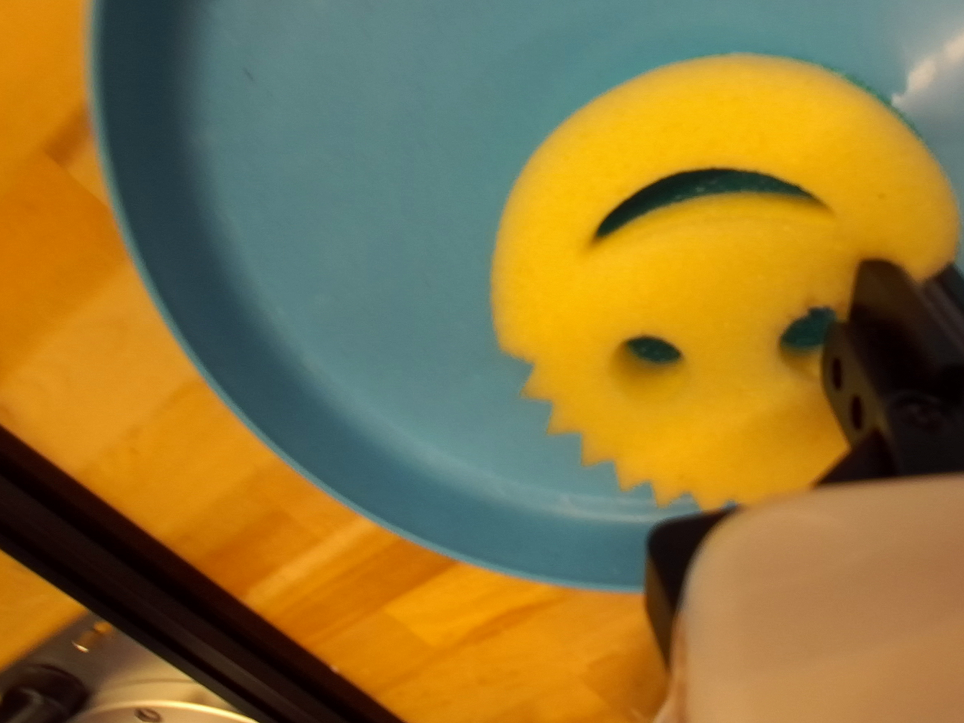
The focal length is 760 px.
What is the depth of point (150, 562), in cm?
25.8
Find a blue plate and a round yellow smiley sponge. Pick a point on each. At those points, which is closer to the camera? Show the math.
Blue plate: pixel (335, 84), depth ≈ 18.3 cm
Round yellow smiley sponge: pixel (646, 308), depth ≈ 16.0 cm
Comparison: 16.0 < 18.3
Closer to the camera: round yellow smiley sponge
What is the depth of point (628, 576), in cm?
23.1
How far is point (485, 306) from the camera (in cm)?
21.0
